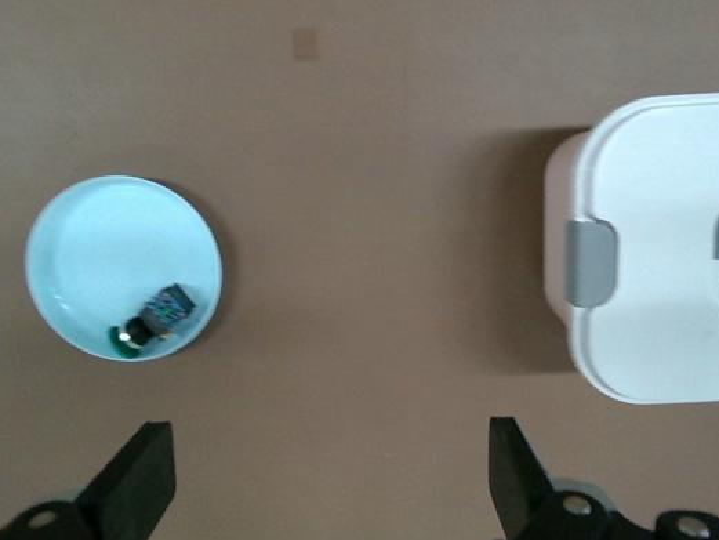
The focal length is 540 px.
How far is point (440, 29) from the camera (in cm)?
50.9
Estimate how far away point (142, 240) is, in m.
0.528
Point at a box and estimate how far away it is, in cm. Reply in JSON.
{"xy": [694, 304], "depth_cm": 40.4}
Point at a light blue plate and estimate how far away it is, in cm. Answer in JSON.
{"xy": [95, 253], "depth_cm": 52.9}
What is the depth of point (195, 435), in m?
0.567
